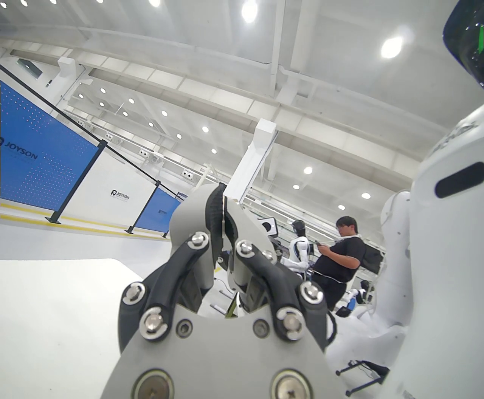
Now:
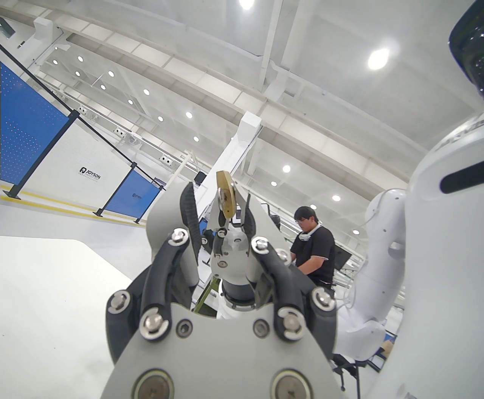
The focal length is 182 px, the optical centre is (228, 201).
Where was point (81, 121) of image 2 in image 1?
[108, 148]
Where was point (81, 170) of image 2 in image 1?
[112, 193]
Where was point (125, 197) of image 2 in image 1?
[152, 213]
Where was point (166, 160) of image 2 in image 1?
[187, 174]
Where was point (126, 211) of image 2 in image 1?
[154, 227]
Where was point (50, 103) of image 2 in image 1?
[78, 134]
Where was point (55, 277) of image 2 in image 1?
[95, 296]
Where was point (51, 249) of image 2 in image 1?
[91, 270]
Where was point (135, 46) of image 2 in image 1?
[150, 72]
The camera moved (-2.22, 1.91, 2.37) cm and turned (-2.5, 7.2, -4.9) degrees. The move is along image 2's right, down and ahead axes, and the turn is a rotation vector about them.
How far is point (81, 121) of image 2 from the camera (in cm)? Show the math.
Same point in image 1: (108, 148)
Lens distortion: too large to triangulate
Estimated depth ≈ 204.6 cm
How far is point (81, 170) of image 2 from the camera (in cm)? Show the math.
Same point in image 1: (112, 193)
Lens distortion: too large to triangulate
Estimated depth ≈ 241.9 cm
